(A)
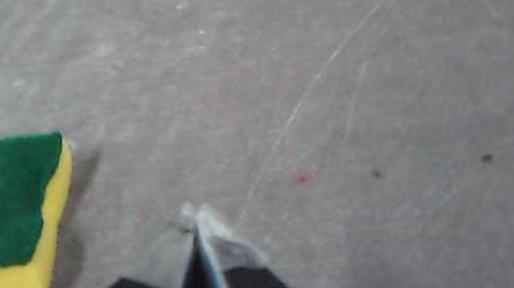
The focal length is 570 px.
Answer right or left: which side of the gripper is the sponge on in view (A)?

left

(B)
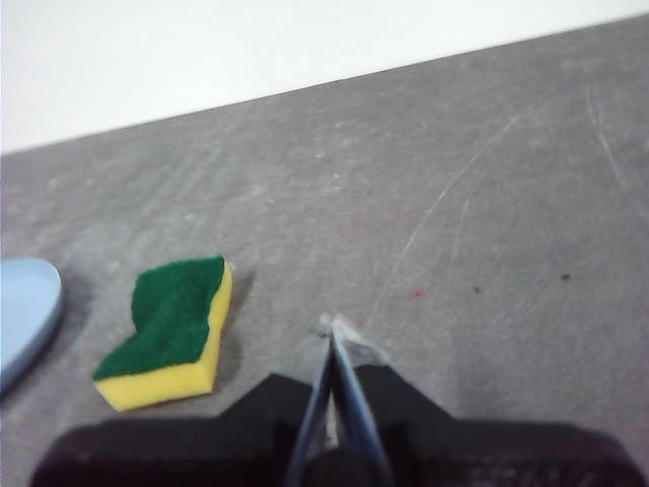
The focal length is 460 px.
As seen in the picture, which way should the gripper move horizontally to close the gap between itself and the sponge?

left

